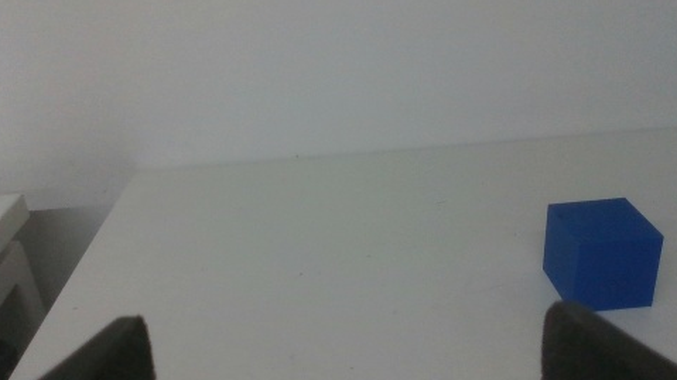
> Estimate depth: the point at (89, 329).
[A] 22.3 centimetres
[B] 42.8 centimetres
[B] 42.8 centimetres
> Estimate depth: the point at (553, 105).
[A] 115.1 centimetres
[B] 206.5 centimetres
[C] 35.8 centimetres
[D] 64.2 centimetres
[D] 64.2 centimetres
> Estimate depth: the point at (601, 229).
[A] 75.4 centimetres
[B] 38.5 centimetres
[B] 38.5 centimetres
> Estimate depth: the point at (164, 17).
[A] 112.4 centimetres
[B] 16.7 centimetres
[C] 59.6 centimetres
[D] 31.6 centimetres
[C] 59.6 centimetres
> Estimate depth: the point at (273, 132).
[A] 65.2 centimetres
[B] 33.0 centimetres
[A] 65.2 centimetres
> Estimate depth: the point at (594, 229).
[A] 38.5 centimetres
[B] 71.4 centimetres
[A] 38.5 centimetres
